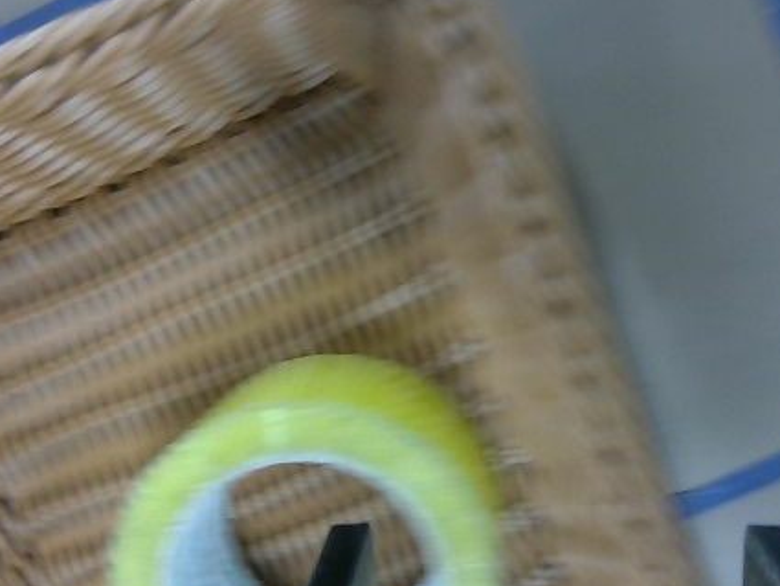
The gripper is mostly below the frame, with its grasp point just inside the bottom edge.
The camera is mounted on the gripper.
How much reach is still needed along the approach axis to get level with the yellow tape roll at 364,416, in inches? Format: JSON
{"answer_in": 3.0}
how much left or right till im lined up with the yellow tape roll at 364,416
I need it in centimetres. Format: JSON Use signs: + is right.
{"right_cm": -4.8}
